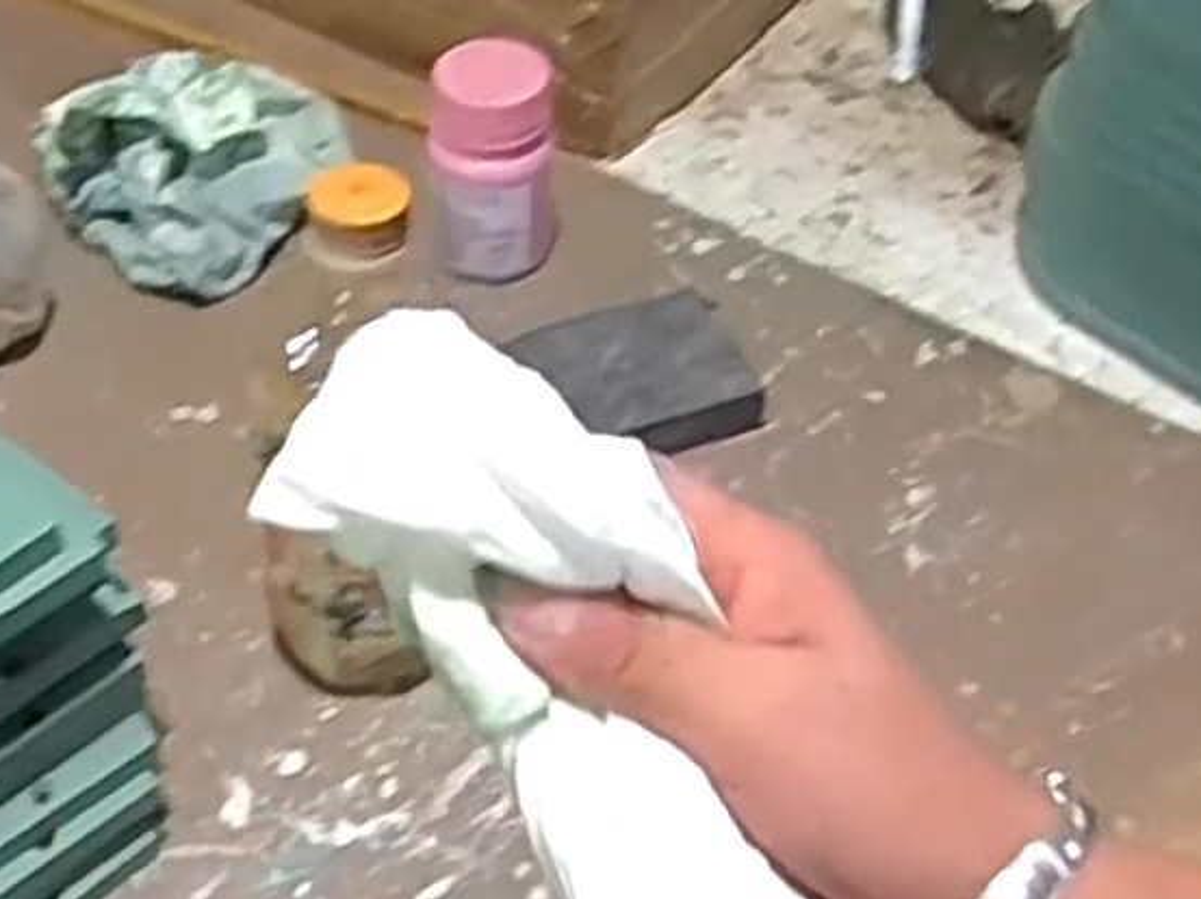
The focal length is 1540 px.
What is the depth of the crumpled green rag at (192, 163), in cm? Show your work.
Edges: (48, 103), (260, 274)
Actual size ≈ 12.8 cm
Apparent size = sqrt((260 - 48)^2 + (274 - 103)^2) = 272 px
Depth = focal length * actual size / apparent size = 1540 * 12.8 / 272 = 72.5 cm
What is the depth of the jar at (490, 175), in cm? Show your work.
Edges: (490, 36), (490, 283)
Actual size ≈ 11.1 cm
Apparent size = 283 - 36 = 247 px
Depth = focal length * actual size / apparent size = 1540 * 11.1 / 247 = 69.2 cm
